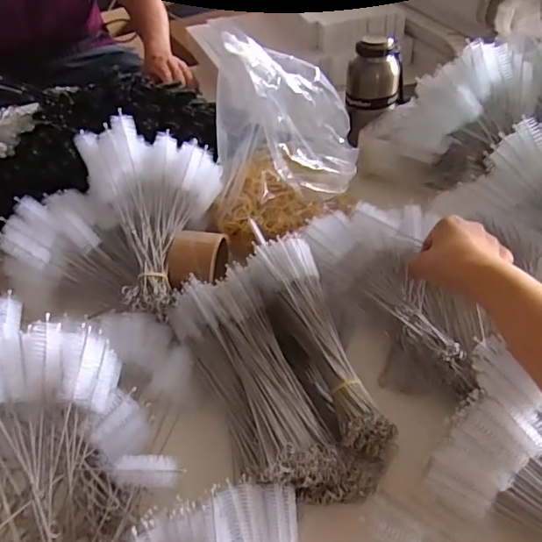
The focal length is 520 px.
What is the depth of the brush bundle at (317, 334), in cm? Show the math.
Edge pixels: (273, 242), (377, 455)
Actual size: about 22.0 cm
Size in the image = sqrt((377 - 273)^2 + (455 - 242)^2) = 237 px
Depth = focal length * actual size / size in the image = 520 * 22.0 / 237 = 48.3 cm
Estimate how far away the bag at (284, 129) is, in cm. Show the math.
Edge pixels: (236, 27), (240, 258)
Actual size: about 25.3 cm
Size in the image = sqrt((240 - 236)^2 + (258 - 27)^2) = 231 px
Depth = focal length * actual size / size in the image = 520 * 25.3 / 231 = 57.0 cm
